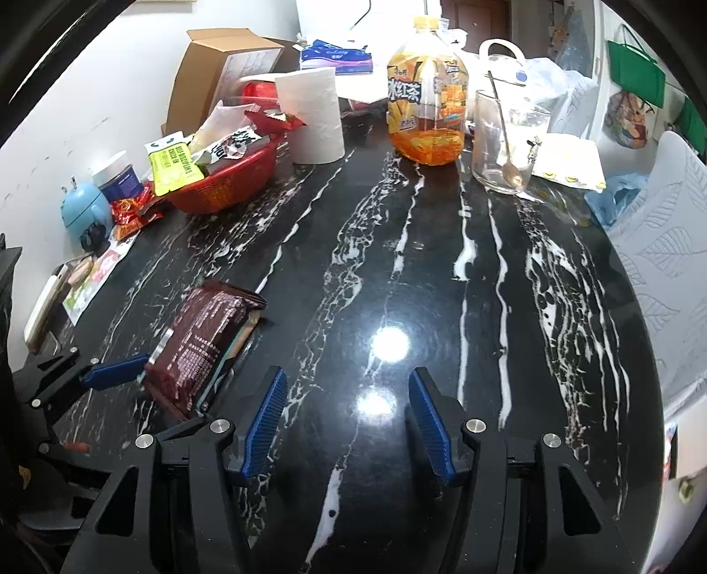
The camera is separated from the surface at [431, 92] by 21.7 cm.
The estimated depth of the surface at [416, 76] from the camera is 21.0 cm.
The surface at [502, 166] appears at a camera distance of 23.5 cm.
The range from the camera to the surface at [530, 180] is 27.8 cm.
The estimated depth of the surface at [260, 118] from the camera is 22.6 cm.
